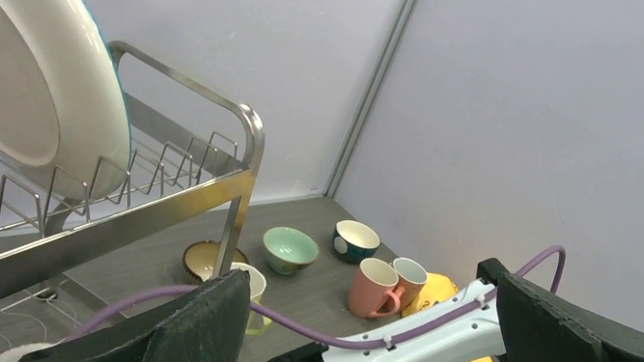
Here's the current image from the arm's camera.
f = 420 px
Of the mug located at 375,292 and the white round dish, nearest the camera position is the white round dish.
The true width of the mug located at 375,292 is 9.7 cm.
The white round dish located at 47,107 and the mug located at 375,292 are 61.2 cm apart.
